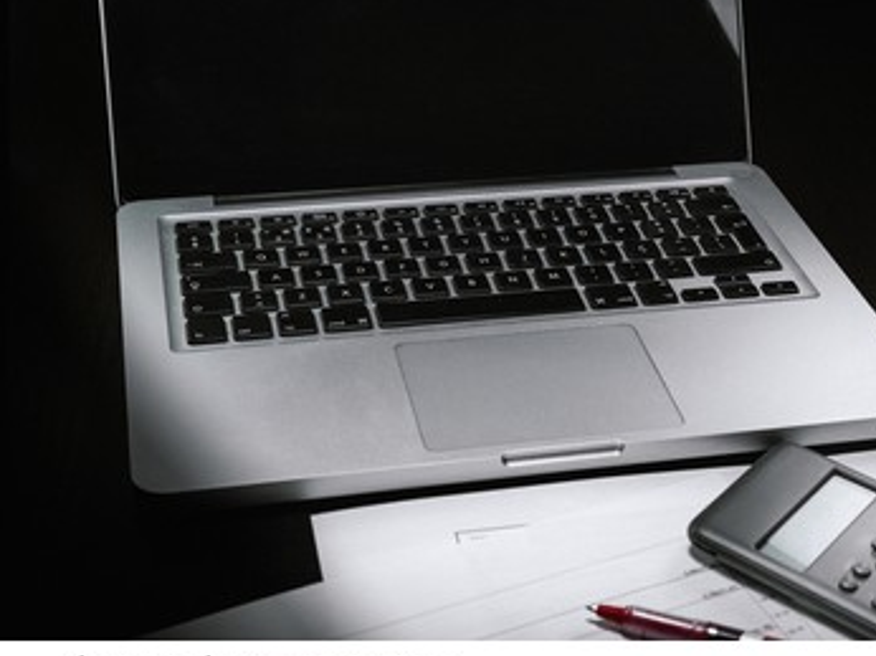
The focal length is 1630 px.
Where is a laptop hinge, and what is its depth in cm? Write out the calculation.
Position in the image: (446, 188)
Opposite edges: (213, 203), (674, 173)
Apparent span = √((674 - 213)² + (203 - 173)²) = 462 px
True span ≈ 23.4 cm
Depth = focal length × true span / apparent span = 1630 × 23.4 / 462 = 82.6 cm
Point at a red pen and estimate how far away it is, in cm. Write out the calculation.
Position in the image: (669, 626)
Opposite edges: (588, 609), (773, 639)
Apparent span = √((773 - 588)² + (639 - 609)²) = 187 px
True span ≈ 6.9 cm
Depth = focal length × true span / apparent span = 1630 × 6.9 / 187 = 60.1 cm
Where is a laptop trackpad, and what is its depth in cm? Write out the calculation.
Position in the image: (535, 388)
Opposite edges: (408, 388), (664, 386)
Apparent span = √((664 - 408)² + (388 - 386)²) = 256 px
True span ≈ 10.8 cm
Depth = focal length × true span / apparent span = 1630 × 10.8 / 256 = 68.8 cm
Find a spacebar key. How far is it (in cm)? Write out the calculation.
Position in the image: (479, 307)
Opposite edges: (381, 315), (581, 300)
Apparent span = √((581 - 381)² + (315 - 300)²) = 201 px
True span ≈ 9.0 cm
Depth = focal length × true span / apparent span = 1630 × 9.0 / 201 = 73.0 cm
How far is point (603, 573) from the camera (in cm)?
62.9
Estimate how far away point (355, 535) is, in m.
0.641
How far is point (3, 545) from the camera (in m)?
0.649
